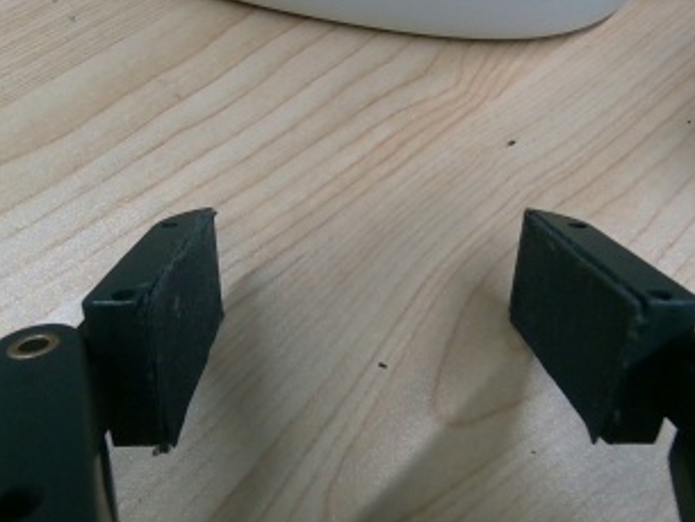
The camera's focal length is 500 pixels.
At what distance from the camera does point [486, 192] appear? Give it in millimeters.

124 mm

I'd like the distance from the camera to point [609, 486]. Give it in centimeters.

9.5 cm

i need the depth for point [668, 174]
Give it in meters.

0.128 m

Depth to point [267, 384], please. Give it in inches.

4.0 in

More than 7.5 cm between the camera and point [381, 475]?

yes

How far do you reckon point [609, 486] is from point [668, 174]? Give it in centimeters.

8.0 cm

